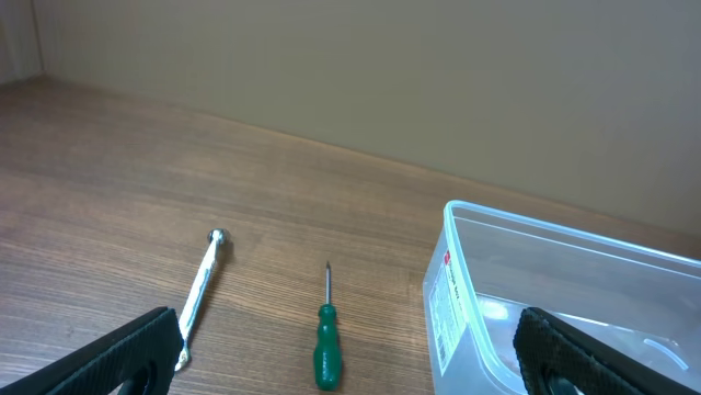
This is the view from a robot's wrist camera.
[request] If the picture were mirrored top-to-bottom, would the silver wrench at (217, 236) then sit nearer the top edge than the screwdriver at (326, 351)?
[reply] no
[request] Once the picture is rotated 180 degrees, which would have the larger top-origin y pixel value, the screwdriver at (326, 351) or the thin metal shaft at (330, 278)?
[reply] the thin metal shaft
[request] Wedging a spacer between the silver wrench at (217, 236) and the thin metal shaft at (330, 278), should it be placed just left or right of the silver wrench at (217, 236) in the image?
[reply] right
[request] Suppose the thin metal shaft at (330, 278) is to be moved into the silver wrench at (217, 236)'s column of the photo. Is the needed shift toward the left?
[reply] yes
